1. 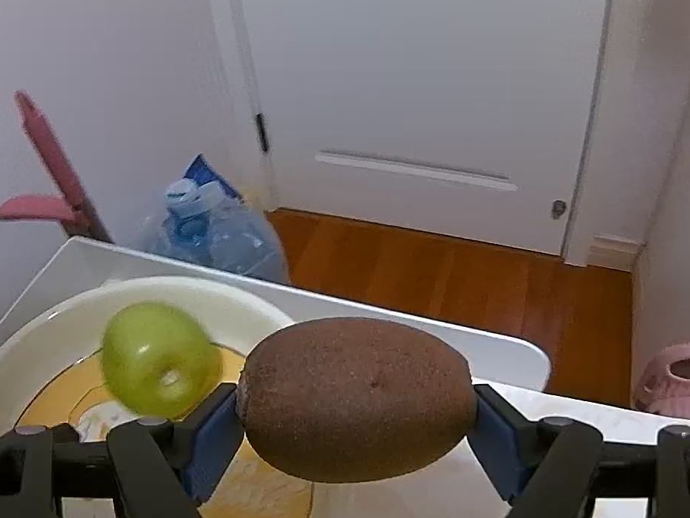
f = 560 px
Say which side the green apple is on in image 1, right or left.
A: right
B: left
B
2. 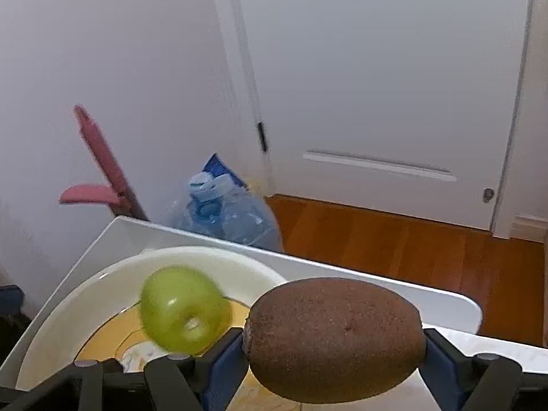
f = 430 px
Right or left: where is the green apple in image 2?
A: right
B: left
B
